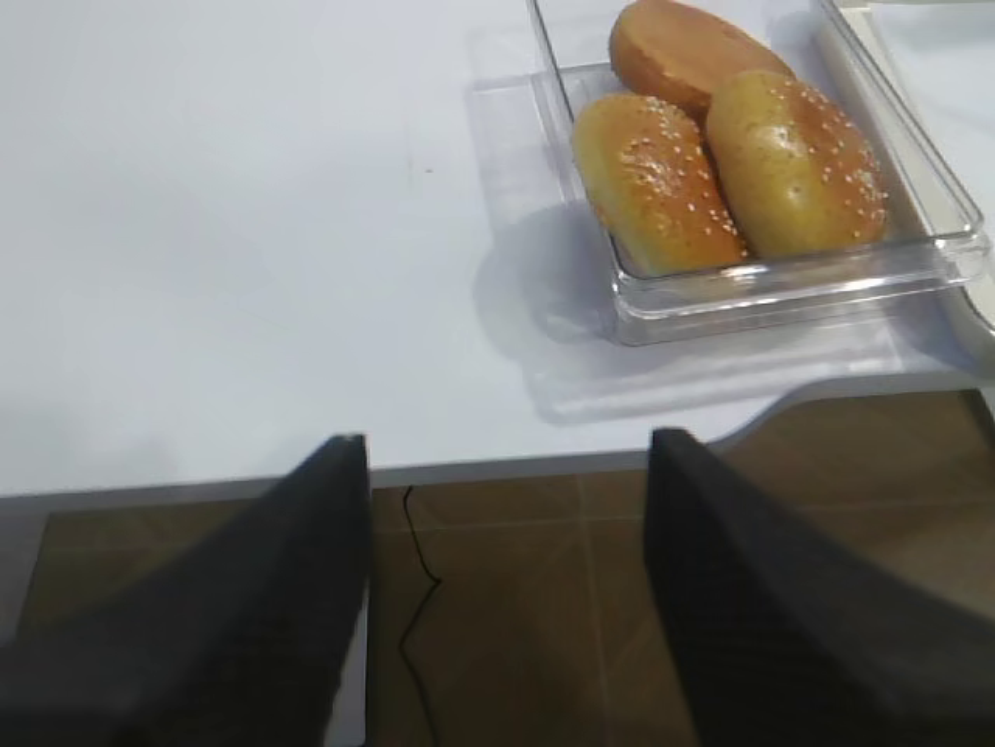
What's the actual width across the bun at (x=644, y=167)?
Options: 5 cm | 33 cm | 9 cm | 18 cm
5 cm
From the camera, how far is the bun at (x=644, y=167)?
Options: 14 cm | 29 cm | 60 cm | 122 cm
29 cm
